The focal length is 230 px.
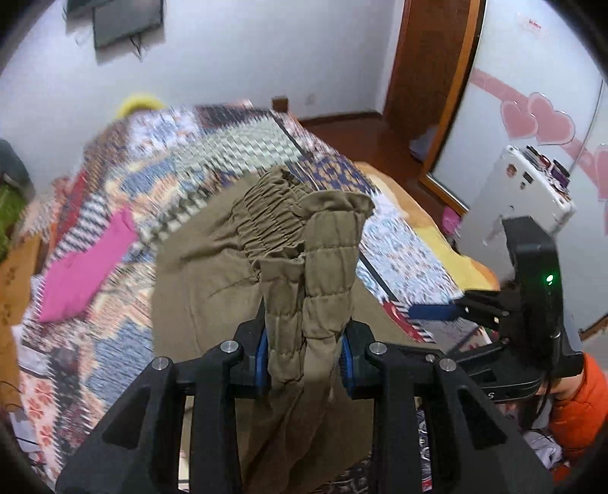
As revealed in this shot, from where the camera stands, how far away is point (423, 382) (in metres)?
0.06

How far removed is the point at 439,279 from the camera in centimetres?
27.9

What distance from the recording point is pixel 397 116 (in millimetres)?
1918

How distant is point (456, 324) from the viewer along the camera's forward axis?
235 mm

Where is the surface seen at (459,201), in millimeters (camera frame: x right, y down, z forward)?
(925, -259, 1167)

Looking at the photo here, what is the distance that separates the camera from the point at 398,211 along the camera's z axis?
1.207ft

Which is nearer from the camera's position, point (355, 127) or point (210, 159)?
point (210, 159)

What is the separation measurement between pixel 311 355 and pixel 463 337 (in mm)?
253

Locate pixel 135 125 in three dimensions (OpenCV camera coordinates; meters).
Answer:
(-0.488, -0.342, 0.470)

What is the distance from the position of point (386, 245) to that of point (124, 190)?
1.548ft

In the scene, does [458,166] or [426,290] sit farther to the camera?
[458,166]

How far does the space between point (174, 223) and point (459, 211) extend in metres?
1.42

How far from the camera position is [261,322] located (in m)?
0.09

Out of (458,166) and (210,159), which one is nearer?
(210,159)

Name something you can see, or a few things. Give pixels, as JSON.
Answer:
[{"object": "white appliance", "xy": [524, 190]}, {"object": "pink cloth", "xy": [84, 274]}, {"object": "orange sleeve", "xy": [581, 410]}]

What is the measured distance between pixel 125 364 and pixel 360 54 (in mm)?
2305

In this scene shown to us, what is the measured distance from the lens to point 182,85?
100.9cm

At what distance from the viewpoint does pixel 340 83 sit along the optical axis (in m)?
1.64
